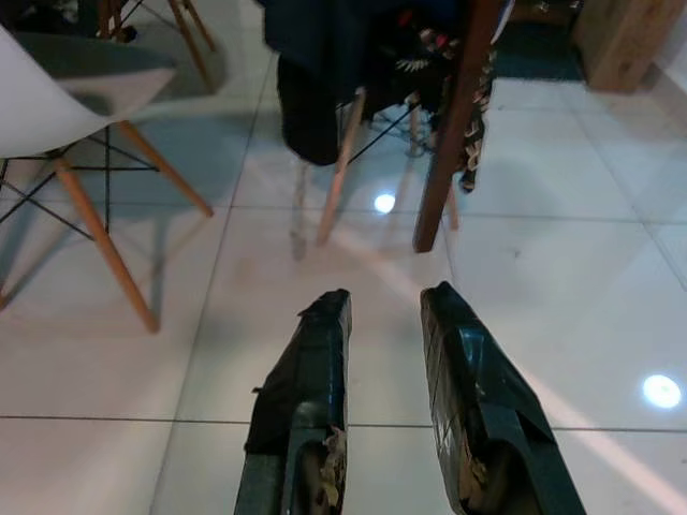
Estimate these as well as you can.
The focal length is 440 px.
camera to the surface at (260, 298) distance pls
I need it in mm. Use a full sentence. Relative to the camera, the surface at (260, 298) sits at a depth of 942 millimetres.
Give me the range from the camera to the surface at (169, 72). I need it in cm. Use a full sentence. The estimated depth of the surface at (169, 72) from the camera is 81.0 centimetres.
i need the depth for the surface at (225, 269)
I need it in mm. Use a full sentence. Measured from the camera, the surface at (225, 269) is 990 millimetres away.
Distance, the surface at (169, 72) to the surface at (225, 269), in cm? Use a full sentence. The estimated distance from the surface at (225, 269) to the surface at (169, 72) is 42.3 centimetres.
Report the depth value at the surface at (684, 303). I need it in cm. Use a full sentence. From the viewpoint of this photo, the surface at (684, 303) is 95.8 centimetres away.
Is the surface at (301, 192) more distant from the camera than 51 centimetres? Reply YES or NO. YES
